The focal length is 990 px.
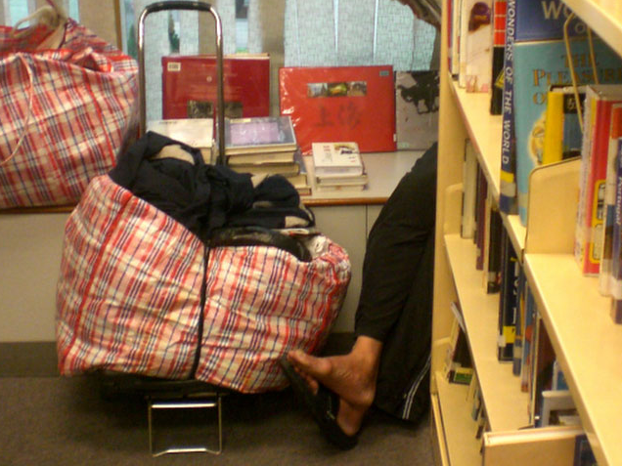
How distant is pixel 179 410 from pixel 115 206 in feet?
1.97

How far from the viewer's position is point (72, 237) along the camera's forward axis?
2246 millimetres

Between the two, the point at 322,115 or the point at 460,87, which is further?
the point at 322,115

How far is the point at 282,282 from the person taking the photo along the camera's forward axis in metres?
2.18

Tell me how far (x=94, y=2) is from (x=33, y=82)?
0.54 m

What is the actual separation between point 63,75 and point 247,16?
685 mm

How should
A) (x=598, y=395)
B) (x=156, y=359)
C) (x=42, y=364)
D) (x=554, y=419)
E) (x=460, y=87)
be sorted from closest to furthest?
(x=598, y=395) → (x=554, y=419) → (x=460, y=87) → (x=156, y=359) → (x=42, y=364)

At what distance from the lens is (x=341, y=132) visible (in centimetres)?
280

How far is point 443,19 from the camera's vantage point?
1.90 metres

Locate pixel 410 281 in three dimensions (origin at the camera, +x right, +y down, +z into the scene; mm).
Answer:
(232, 114, 2317)

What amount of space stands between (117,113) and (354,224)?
640 millimetres

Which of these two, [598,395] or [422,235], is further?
[422,235]

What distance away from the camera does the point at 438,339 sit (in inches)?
86.1

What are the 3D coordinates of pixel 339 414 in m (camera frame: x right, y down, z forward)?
(0.07, 0.41, 2.27)

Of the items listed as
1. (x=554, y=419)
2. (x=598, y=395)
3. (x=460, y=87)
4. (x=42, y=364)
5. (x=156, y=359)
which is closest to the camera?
(x=598, y=395)

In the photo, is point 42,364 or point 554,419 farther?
point 42,364

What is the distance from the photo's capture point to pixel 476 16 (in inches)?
65.8

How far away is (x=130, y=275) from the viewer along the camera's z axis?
2124 mm

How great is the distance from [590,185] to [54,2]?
1.78m

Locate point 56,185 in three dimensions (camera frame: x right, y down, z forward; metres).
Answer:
(-0.61, -0.12, 2.42)

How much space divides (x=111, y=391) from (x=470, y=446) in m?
0.81

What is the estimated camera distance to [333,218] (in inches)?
98.7

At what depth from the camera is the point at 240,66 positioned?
278 cm
